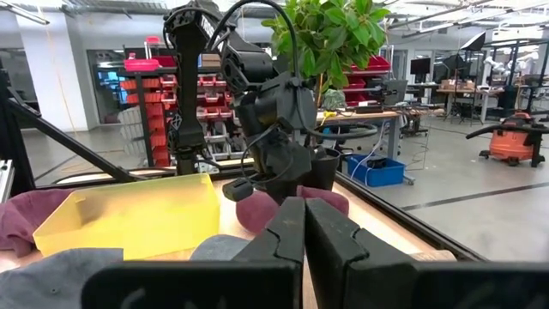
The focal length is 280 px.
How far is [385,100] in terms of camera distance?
2649mm

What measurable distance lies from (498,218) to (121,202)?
6.975 feet

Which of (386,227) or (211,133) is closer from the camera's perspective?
(386,227)

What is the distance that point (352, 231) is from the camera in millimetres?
71

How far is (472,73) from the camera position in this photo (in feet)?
12.850

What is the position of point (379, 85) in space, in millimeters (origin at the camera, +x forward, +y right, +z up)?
(2752, 1025, 688)

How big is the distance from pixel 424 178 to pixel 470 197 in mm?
434

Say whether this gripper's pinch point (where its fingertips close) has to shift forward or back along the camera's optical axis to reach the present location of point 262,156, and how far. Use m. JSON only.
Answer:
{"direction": "forward", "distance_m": 0.297}

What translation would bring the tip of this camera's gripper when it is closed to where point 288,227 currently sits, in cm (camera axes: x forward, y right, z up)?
(-3.6, -0.7, 0.0)

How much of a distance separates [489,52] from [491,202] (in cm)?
308.2

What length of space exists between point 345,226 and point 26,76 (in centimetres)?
518.3

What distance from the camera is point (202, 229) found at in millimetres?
427

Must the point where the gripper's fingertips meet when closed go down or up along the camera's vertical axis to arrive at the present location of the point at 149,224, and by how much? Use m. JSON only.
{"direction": "down", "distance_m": 0.082}

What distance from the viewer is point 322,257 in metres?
0.075

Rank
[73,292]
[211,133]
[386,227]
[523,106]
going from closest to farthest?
[73,292], [386,227], [211,133], [523,106]

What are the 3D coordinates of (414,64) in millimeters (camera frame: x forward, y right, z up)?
(3634, 1819, 1181)

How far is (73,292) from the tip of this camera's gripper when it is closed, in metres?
0.340

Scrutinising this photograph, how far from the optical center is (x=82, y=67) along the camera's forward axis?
4.081 metres

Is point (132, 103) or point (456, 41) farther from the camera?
point (456, 41)

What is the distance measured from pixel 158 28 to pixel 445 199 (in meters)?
4.245

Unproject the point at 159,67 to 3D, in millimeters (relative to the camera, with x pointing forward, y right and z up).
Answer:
(2066, -869, 651)

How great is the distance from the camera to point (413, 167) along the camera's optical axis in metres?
2.721

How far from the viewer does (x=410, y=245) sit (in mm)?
407

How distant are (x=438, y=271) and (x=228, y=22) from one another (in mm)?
468

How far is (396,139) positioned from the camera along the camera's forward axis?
8.306 ft

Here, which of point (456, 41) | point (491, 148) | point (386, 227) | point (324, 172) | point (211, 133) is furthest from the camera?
point (456, 41)

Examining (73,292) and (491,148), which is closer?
(73,292)
